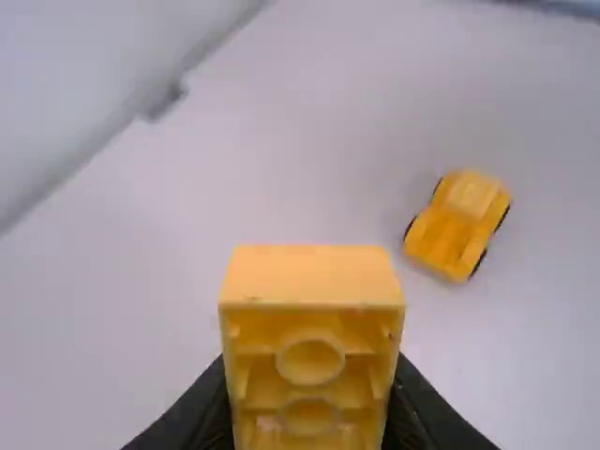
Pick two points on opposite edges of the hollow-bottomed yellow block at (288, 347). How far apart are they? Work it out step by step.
Actual size ≈ 3.3 cm
Endpoints: (222, 347), (398, 347)
Size in pixels = 398 - 222 = 176 px
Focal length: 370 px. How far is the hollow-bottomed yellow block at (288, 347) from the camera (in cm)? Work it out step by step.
Depth = focal length * actual size / size in pixels = 370 * 3.3 / 176 = 6.9 cm
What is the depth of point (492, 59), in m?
0.419
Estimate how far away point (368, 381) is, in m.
0.072
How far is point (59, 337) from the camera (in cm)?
31.4
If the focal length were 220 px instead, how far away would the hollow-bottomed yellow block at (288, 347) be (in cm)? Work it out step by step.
Depth = focal length * actual size / size in pixels = 220 * 3.3 / 176 = 4.1 cm
